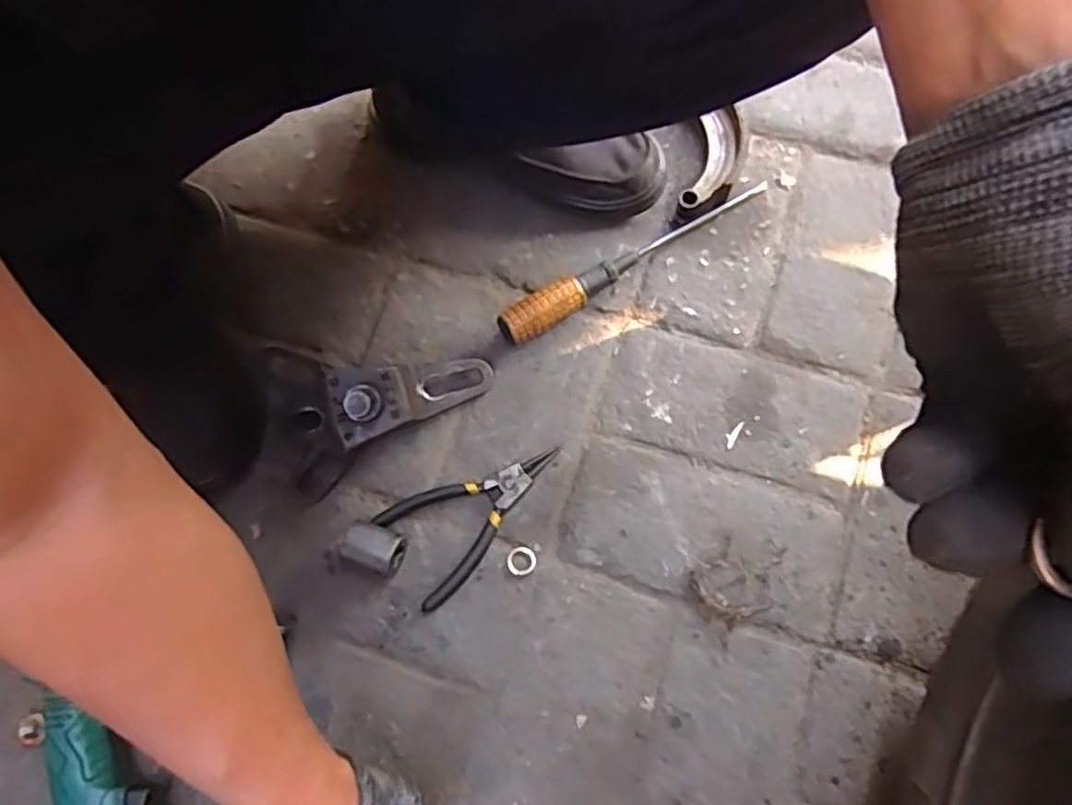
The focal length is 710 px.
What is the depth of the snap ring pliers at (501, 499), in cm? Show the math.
Edges: (559, 447), (422, 611)
Real size across the view ≈ 15.9 cm
Apparent size = √((559 - 422)² + (611 - 447)²) = 214 px
Depth = focal length · real size / apparent size = 710 · 15.9 / 214 = 52.8 cm
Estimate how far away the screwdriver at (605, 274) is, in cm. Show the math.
Edges: (500, 332), (767, 185)
Real size across the view ≈ 24.7 cm
Apparent size = √((767 - 500)² + (332 - 185)²) = 305 px
Depth = focal length · real size / apparent size = 710 · 24.7 / 305 = 57.5 cm
